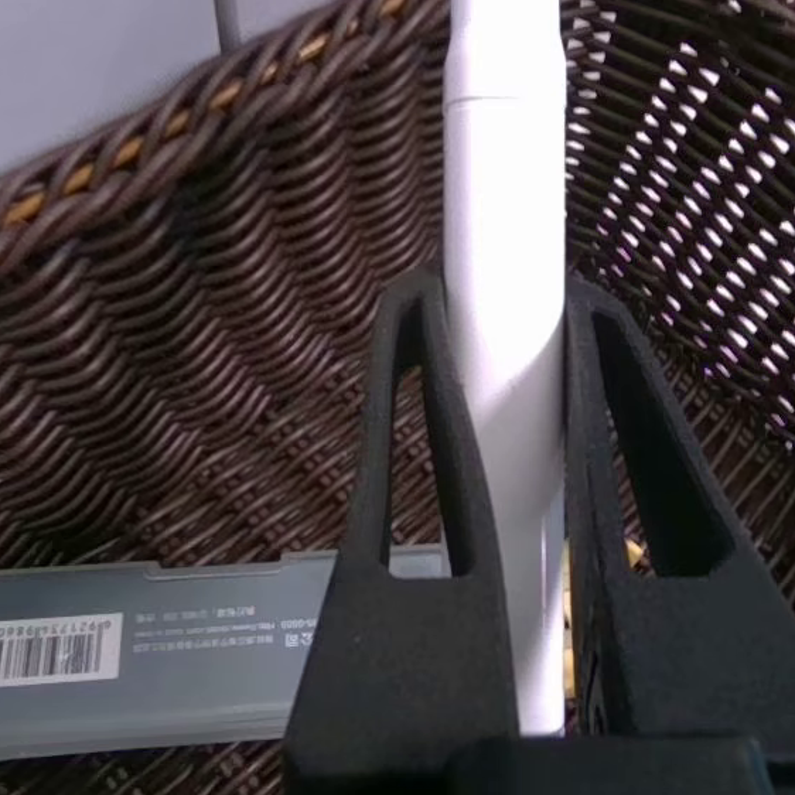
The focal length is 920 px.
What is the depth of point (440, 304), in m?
0.162
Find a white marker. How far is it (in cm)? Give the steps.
Pixel: (505, 167)
Edge pixels: (444, 276), (563, 276)
Size in pixels = 563 − 444 = 119 px
Actual size ≈ 2.1 cm
Depth = focal length × actual size ÷ size in pixels = 920 × 2.1 ÷ 119 = 16.2 cm
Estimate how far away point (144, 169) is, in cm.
17.0
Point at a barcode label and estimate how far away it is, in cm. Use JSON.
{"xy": [96, 655], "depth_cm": 18.9}
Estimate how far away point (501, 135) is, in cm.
15.9
